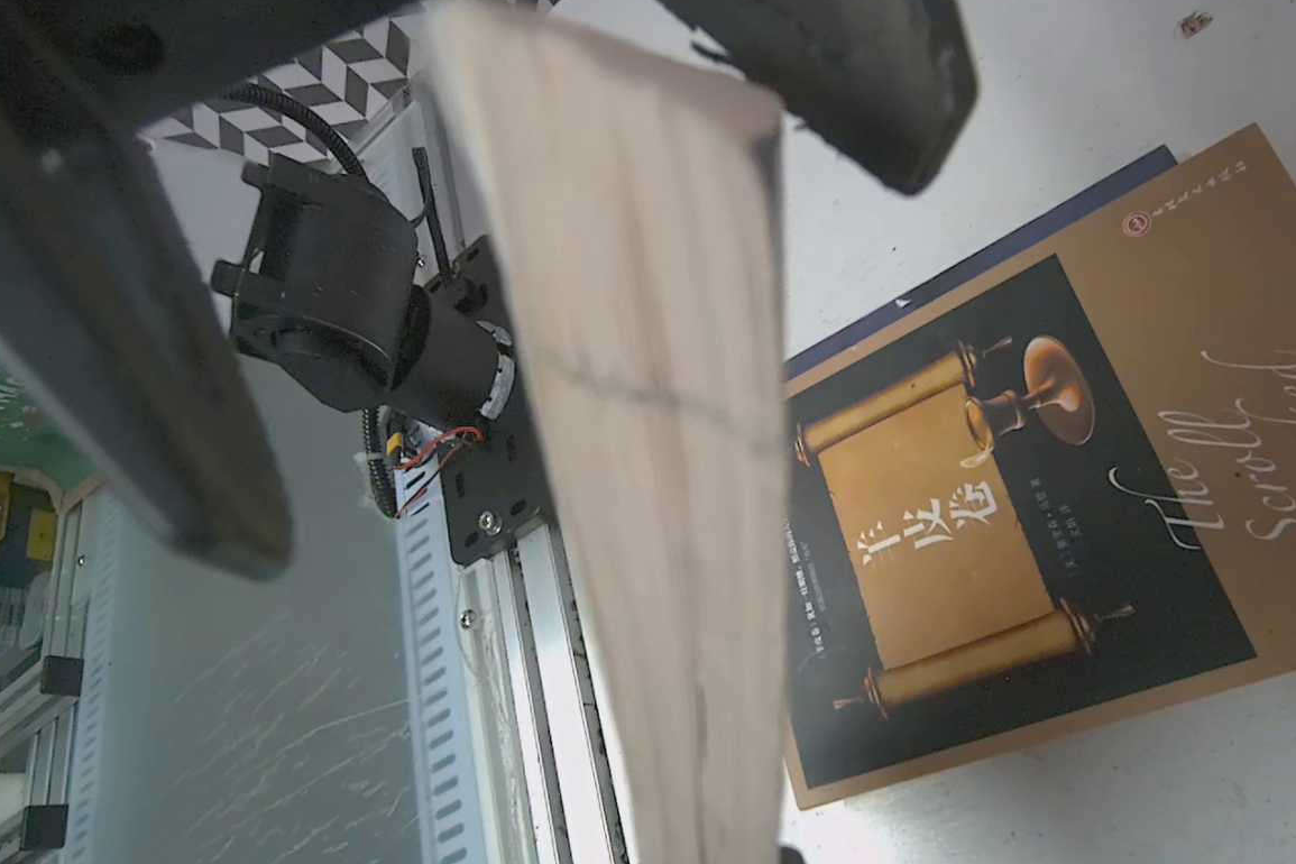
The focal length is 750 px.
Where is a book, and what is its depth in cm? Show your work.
Position in the image: (1137, 478)
Edges: (1043, 219), (1178, 700)
Size in pixels = √((1178 − 1043)² + (700 − 219)²) = 500 px
Actual size ≈ 17.0 cm
Distance from the camera = focal length × actual size ÷ size in pixels = 750 × 17.0 ÷ 500 = 25.5 cm
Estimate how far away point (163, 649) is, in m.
0.544
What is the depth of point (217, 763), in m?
0.473
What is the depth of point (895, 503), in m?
0.287
